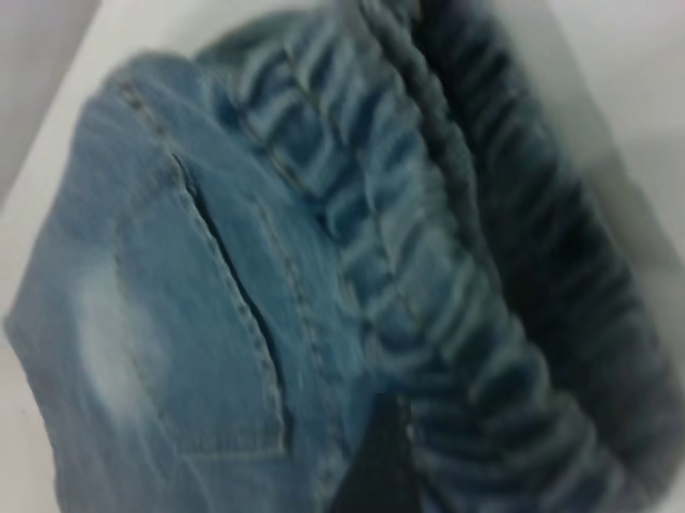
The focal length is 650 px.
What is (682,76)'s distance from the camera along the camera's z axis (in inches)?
4.71

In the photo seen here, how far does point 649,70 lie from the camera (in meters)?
0.124

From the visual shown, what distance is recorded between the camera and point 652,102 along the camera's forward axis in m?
0.125

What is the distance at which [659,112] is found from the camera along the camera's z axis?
12.4 cm

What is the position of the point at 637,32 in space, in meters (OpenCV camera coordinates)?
(0.057, -0.044, 0.125)

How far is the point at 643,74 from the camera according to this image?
0.410 ft

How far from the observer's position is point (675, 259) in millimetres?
126

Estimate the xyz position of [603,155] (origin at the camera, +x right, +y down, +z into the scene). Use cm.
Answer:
(5.4, -2.2, 13.3)

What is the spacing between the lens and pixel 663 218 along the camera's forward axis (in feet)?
0.416

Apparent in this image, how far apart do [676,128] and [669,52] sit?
0.014m

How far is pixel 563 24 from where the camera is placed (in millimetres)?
136

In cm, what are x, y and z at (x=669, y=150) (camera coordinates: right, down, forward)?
(6.3, -2.1, 12.4)

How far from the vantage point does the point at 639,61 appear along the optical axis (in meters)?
0.125
